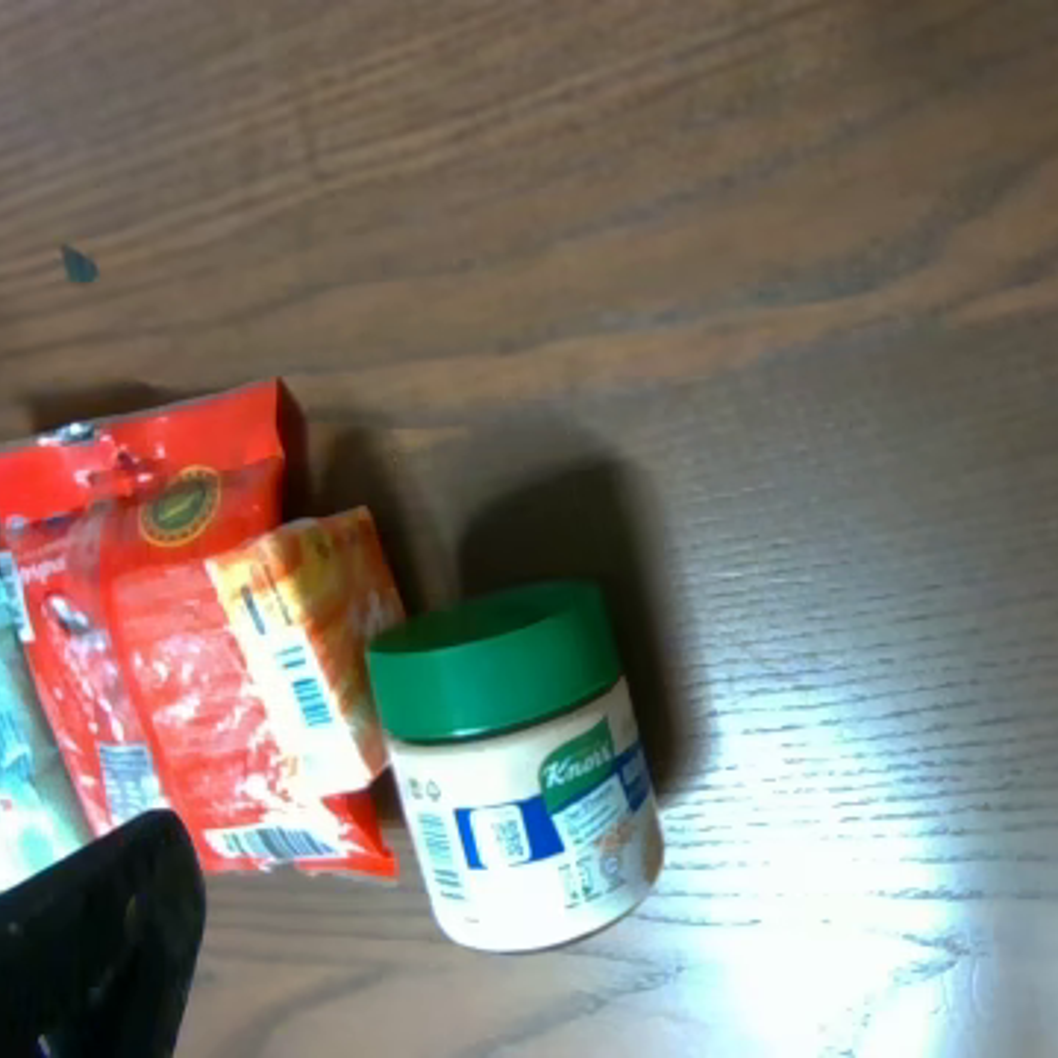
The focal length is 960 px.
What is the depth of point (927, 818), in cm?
27.3
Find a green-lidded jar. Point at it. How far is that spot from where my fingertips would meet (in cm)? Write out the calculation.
Where the fingertips would meet: at (653, 875), depth: about 9.5 cm
Green-lidded jar: at (498, 677), depth: about 23.2 cm
Ahead = object depth - fingertip depth = 23.2 - 9.5 = 13.7 cm
Right of the fingertips: about -3.8 cm
Down from the fingertips: about 0.2 cm
Distance = sqrt(ahead^2 + right^2 + down^2) = sqrt(13.7^2 + (-3.8)^2 + 0.2^2) = 14.2 cm
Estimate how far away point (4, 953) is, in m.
0.069
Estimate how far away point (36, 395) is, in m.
0.328
